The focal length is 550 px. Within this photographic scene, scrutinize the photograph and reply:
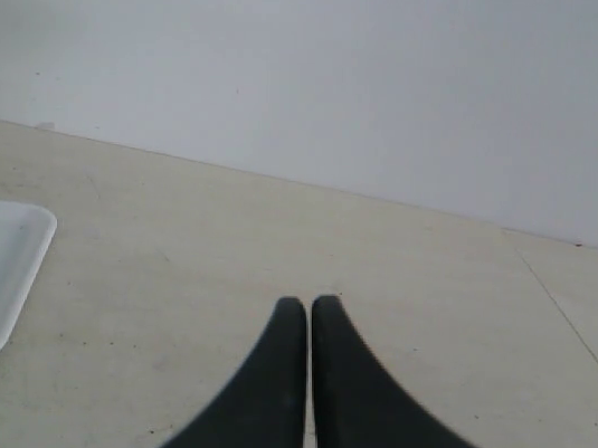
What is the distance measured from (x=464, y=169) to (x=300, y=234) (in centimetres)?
24.7

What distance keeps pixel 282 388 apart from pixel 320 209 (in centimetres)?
58.2

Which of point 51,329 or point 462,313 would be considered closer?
point 51,329

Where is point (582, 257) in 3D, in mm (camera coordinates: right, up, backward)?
(377, -44, -732)

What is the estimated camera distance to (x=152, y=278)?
0.468m

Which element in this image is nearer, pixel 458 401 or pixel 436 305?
pixel 458 401

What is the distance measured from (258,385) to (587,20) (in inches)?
25.54

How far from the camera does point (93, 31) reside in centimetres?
60.1

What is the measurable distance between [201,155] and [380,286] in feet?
0.941

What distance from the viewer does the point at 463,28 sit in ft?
1.951

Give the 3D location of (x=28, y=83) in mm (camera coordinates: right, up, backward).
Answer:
(-309, 161, -633)

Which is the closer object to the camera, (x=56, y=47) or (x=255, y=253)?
(x=255, y=253)

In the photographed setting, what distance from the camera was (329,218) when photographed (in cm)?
64.6

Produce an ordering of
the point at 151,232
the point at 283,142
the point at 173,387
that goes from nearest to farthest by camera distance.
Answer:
the point at 173,387
the point at 151,232
the point at 283,142

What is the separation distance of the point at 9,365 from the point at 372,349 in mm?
262

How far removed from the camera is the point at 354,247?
60.2cm

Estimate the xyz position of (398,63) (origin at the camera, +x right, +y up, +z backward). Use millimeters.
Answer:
(114, 184, -618)

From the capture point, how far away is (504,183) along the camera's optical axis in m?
0.709

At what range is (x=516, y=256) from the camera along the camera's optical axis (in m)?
0.685

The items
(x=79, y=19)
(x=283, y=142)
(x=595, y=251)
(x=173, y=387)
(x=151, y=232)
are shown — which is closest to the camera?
(x=173, y=387)

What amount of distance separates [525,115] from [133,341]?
51.0 cm

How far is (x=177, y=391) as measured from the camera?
37.4cm

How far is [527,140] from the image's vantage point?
2.207 feet
